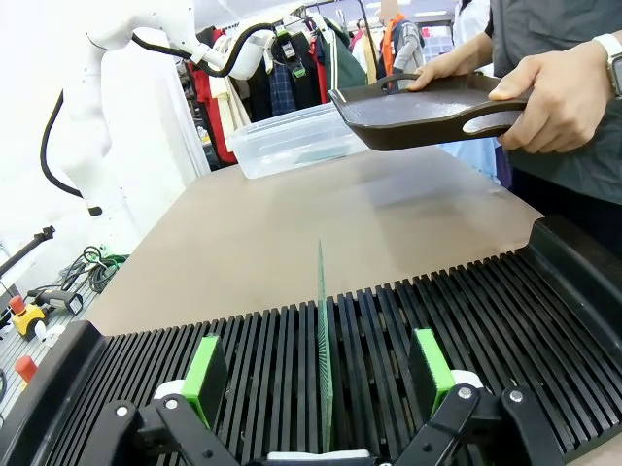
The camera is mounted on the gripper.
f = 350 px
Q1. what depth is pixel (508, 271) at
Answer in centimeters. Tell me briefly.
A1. Pixel (508, 271) is at a depth of 25.5 cm.

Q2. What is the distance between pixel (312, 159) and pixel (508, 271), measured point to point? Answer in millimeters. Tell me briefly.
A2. Pixel (508, 271) lies at a distance from pixel (312, 159) of about 558 mm.

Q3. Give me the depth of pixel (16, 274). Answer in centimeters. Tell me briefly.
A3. In this image, the depth of pixel (16, 274) is roughly 84.8 cm.

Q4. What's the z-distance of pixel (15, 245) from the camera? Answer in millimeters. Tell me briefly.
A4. The distance between the lens and pixel (15, 245) is 1010 mm.

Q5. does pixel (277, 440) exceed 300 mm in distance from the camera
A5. No

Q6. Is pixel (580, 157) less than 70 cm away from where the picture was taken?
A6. Yes

